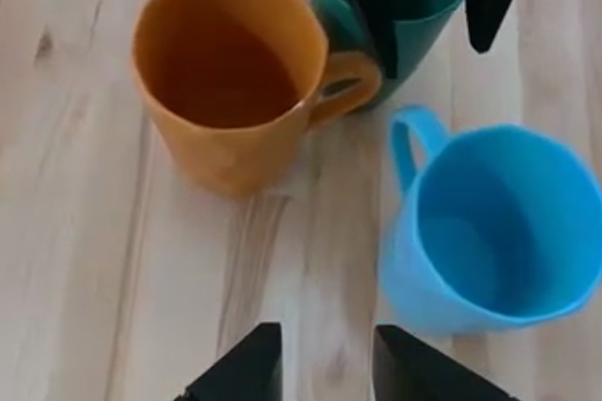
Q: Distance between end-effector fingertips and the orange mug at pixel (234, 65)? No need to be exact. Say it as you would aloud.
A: Two hundred forty-eight millimetres
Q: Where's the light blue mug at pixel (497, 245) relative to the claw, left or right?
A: Right
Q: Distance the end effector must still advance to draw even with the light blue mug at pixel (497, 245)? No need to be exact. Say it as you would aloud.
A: Two hundred five millimetres
